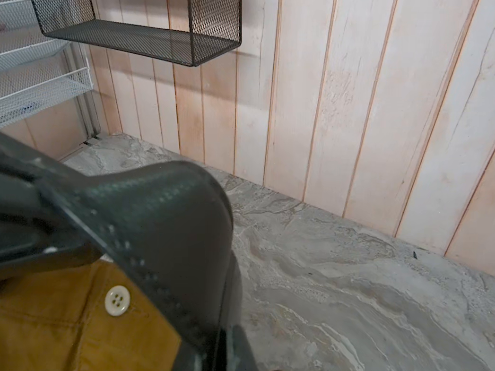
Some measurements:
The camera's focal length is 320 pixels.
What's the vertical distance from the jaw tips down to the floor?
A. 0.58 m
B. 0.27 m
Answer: B
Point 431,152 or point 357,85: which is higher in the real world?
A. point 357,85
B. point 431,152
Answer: A
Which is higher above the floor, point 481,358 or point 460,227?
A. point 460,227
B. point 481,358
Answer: A
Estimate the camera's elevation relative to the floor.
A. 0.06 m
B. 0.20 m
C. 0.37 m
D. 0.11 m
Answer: C
